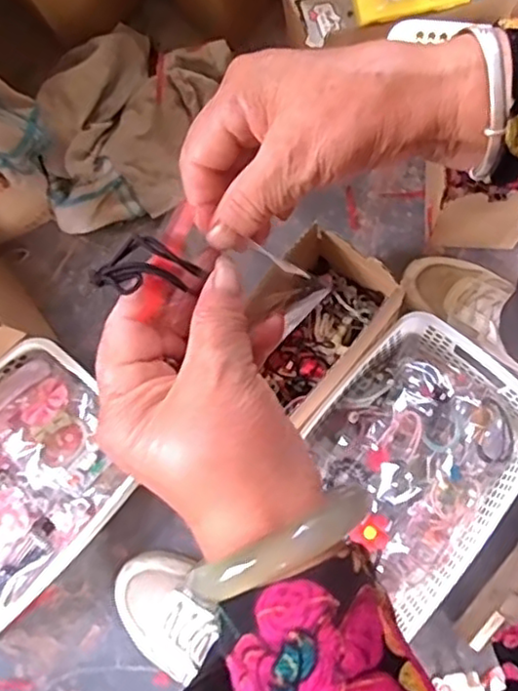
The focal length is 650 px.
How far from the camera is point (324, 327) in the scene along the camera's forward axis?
715 mm

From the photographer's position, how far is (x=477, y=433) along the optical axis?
2.185ft

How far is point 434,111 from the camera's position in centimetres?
23.8

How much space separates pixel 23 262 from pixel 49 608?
0.391 meters

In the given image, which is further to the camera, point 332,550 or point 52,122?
point 52,122

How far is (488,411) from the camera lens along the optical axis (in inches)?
26.43

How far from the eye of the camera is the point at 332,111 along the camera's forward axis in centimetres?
23.9

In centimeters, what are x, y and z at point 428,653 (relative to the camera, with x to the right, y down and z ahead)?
(18.1, 31.5, 70.5)

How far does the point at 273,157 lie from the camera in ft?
0.826

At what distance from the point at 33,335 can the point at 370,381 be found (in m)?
0.363

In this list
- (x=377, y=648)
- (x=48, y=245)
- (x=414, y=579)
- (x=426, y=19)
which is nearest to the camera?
(x=377, y=648)

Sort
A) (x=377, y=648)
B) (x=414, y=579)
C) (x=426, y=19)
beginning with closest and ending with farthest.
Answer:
(x=377, y=648) < (x=426, y=19) < (x=414, y=579)

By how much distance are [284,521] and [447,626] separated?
0.563 meters

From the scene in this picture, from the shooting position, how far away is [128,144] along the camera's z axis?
79.4 centimetres

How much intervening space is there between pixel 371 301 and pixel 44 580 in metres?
0.423

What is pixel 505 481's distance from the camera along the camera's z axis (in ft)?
2.180

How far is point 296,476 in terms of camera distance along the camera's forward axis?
244 millimetres

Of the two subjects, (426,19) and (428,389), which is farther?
(428,389)

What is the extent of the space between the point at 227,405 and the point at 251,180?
0.090 m

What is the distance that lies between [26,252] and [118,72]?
0.250 meters

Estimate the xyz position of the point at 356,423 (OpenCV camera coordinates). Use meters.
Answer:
(0.107, 0.080, 0.701)

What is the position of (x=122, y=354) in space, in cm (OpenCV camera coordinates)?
(-5.0, 0.2, 25.9)

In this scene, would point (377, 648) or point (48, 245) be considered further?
point (48, 245)
